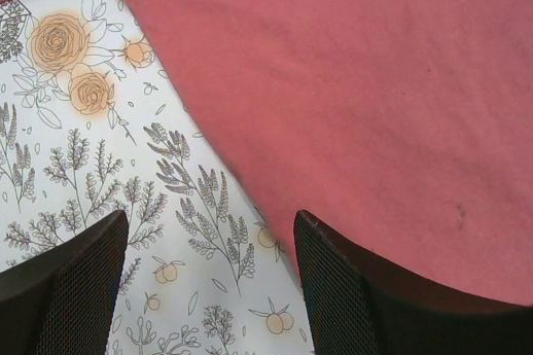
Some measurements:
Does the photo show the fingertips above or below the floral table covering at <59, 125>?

Below

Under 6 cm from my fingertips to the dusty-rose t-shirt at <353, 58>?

No

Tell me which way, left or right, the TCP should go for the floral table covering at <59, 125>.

Left

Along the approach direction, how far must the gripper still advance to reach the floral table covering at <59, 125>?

10.2 cm

